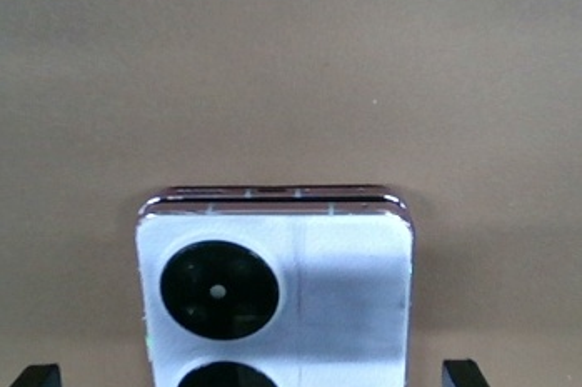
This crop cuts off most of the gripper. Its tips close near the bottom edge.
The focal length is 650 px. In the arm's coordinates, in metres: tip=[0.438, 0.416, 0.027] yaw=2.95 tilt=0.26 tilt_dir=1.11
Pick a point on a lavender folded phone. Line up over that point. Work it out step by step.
Lavender folded phone: at (272, 331)
Going straight down, the gripper lands at: (259, 336)
Offset right in the image ≈ 0.004 m
Offset up in the image ≈ 0.002 m
Image right, in the arm's axes = (cos(yaw), sin(yaw)) = (cos(2.95), sin(2.95)) = (-0.982, 0.190)
Image up, in the arm's axes = (-sin(yaw), cos(yaw)) = (-0.190, -0.982)
Move = offset right * image right + offset up * image up = 0.004 * (-0.982, 0.190) + 0.002 * (-0.190, -0.982) = (-0.004, -0.001) m
Target = tip + move = (0.438, 0.416) + (-0.004, -0.001) = (0.434, 0.415) m
Distance to move = sqrt((-0.004)^2 + (-0.001)^2) = 0.004 m
Lined up before moving (within 0.02 m)? 0.004 < 0.02, so yes
